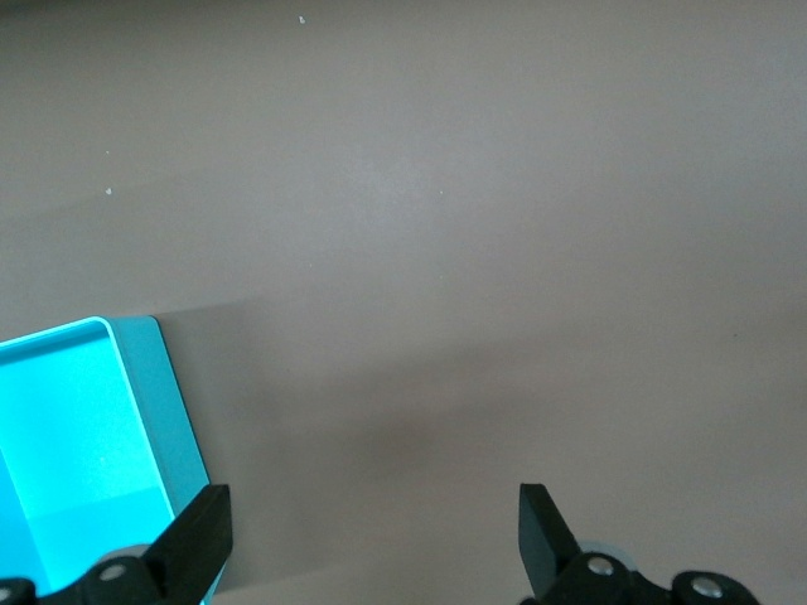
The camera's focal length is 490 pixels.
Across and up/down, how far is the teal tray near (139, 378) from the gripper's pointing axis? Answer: 10.0 in left / 1.4 in down
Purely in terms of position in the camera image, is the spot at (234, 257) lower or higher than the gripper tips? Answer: higher
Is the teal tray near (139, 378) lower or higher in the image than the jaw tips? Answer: higher
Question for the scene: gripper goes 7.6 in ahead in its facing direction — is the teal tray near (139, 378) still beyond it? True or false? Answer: true
